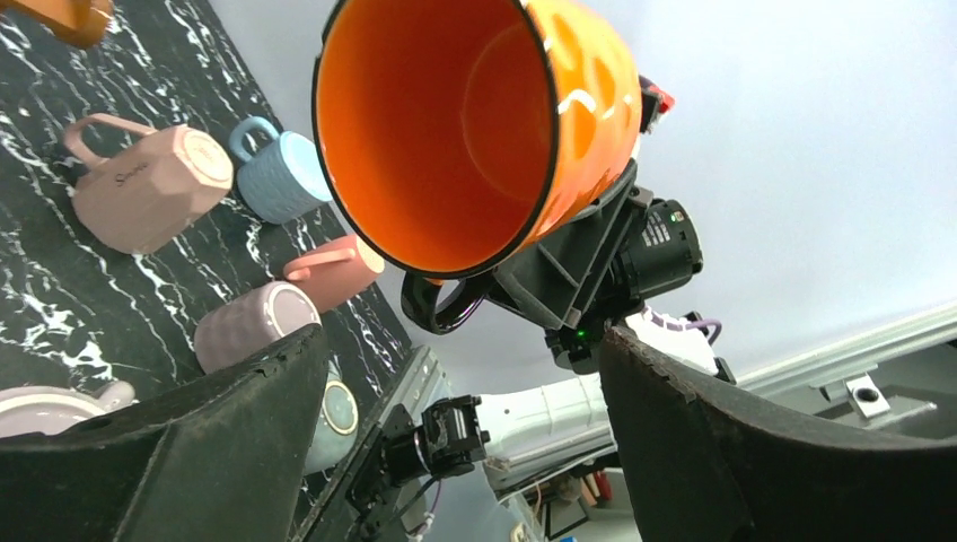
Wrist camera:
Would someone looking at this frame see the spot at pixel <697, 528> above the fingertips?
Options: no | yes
no
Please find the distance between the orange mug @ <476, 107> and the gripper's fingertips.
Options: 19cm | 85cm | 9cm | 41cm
9cm
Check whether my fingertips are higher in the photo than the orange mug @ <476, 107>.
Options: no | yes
no
